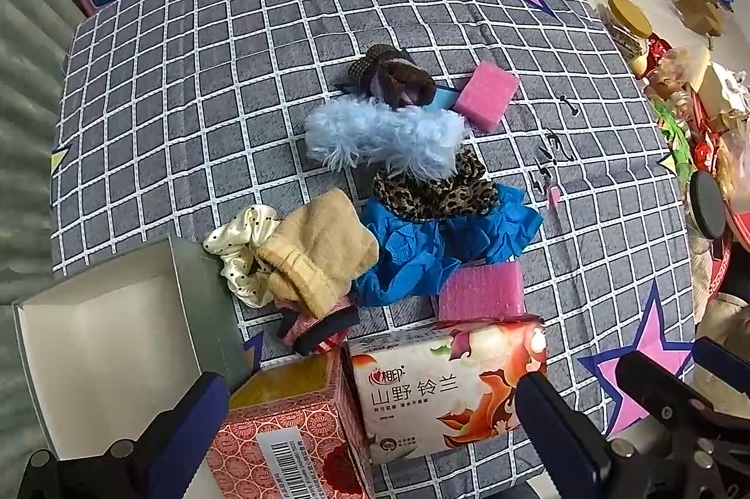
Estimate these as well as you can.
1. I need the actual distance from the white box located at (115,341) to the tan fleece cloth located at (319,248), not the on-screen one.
9.8in
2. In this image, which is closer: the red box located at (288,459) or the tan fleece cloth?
the red box
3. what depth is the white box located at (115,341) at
10.8in
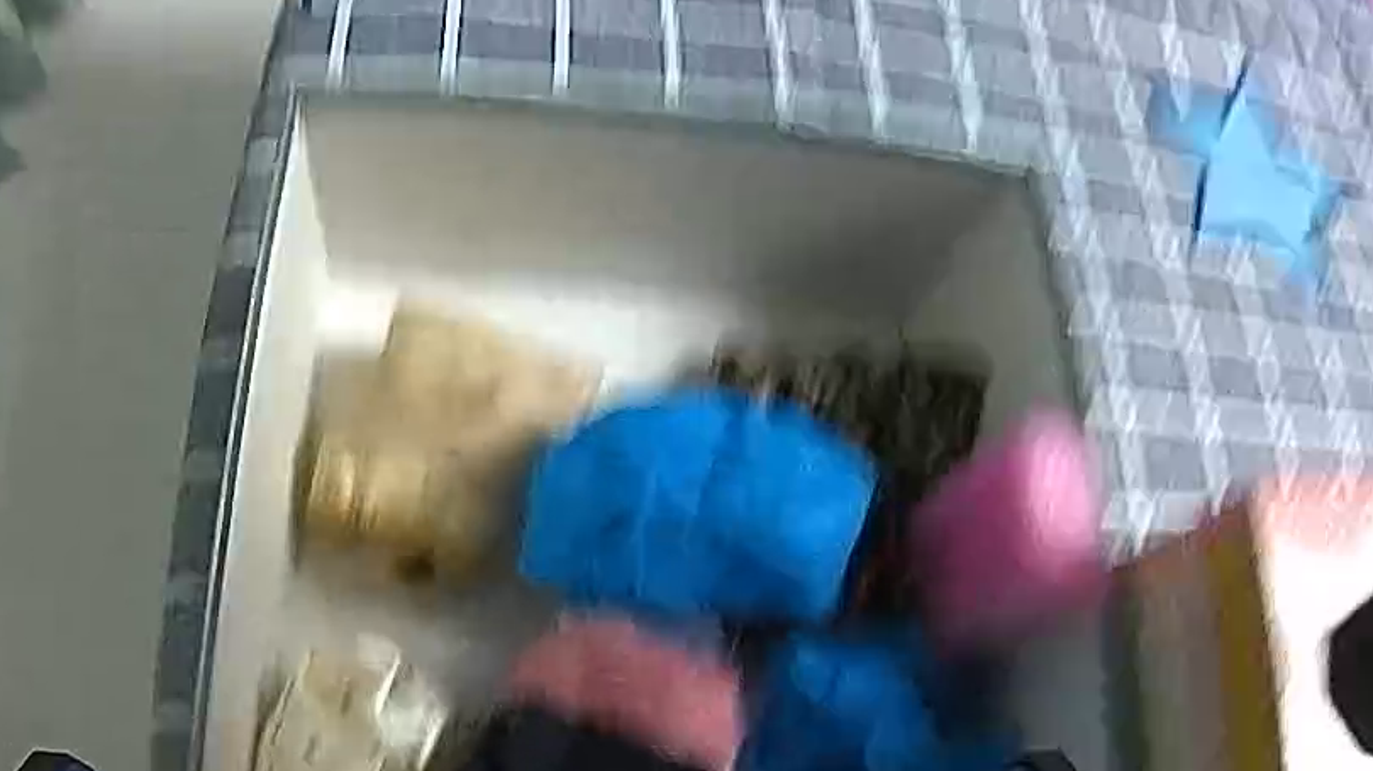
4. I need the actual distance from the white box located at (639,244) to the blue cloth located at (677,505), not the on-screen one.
4.3in
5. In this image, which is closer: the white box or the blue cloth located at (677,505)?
the blue cloth
